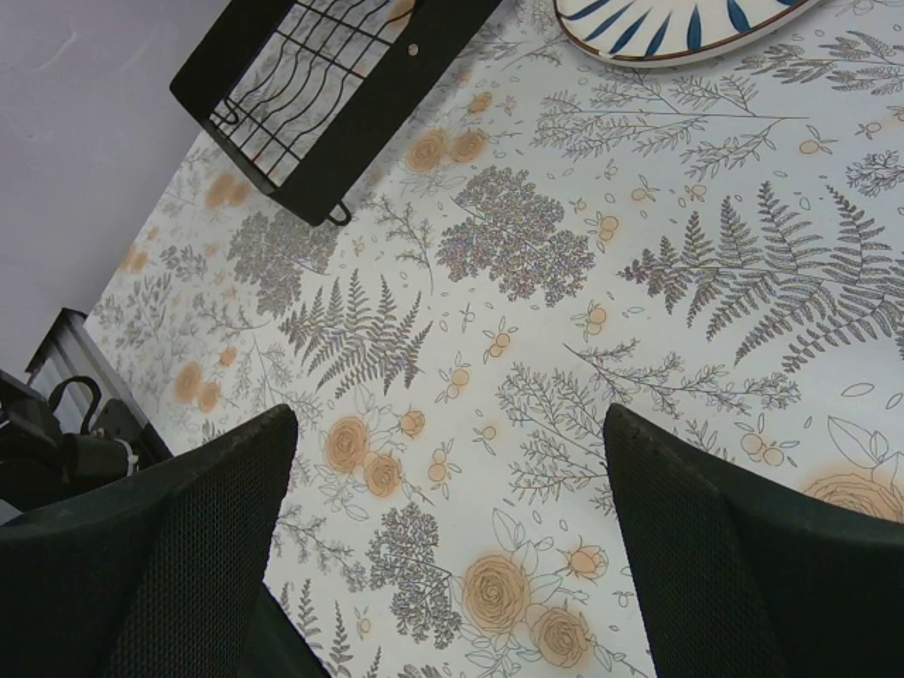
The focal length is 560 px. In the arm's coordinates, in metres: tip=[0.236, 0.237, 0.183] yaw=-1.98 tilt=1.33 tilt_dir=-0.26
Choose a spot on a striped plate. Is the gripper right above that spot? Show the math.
Striped plate: at (623, 31)
Spot straight below the gripper: (623, 498)
Offset right in the image ≈ 0.041 m
Offset up in the image ≈ 0.296 m
Image right, in the arm's axes = (cos(yaw), sin(yaw)) = (cos(-1.98), sin(-1.98)) = (-0.398, -0.917)
Image up, in the arm's axes = (-sin(yaw), cos(yaw)) = (0.917, -0.398)
Move = offset right · image right + offset up · image up = 0.041 · (-0.398, -0.917) + 0.296 · (0.917, -0.398) = (0.255, -0.155) m
Target = tip + move = (0.236, 0.237) + (0.255, -0.155) = (0.491, 0.082) m
Distance to move = √(0.255² + (-0.155)²) = 0.298 m
Lined up (within 0.02 m)? 0.298 ≥ 0.02, so no
